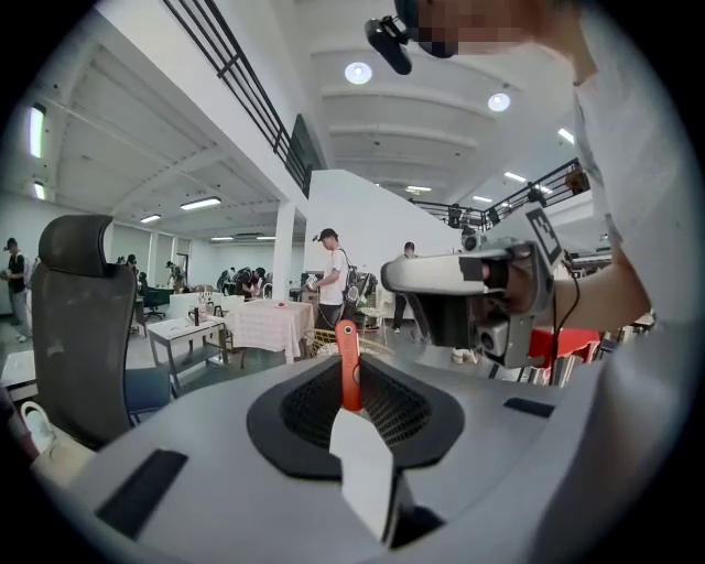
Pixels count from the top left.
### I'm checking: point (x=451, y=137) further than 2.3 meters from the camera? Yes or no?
yes

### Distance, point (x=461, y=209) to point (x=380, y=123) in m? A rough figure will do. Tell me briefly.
The Euclidean distance from point (x=461, y=209) to point (x=380, y=123) measures 4.1 meters.

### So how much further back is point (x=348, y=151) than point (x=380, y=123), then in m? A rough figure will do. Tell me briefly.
The distance from the camera to point (x=348, y=151) exceeds that to point (x=380, y=123) by 1.3 meters.

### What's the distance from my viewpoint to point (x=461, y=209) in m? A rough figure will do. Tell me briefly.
The camera is separated from point (x=461, y=209) by 5.3 meters.

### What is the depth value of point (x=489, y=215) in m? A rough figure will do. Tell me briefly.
The estimated depth of point (x=489, y=215) from the camera is 5.0 meters.

